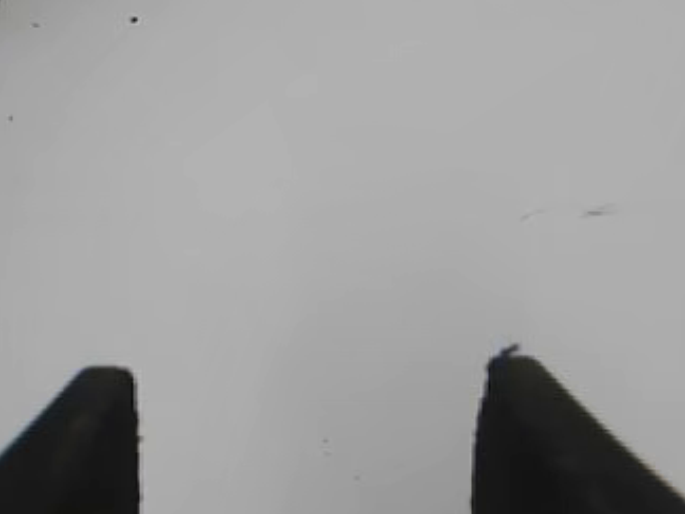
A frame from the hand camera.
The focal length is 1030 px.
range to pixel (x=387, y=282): 0.392 m
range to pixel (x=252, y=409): 0.363 m
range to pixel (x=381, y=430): 0.362 m
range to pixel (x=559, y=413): 0.104 m
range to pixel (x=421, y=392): 0.370 m
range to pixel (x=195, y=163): 0.416 m
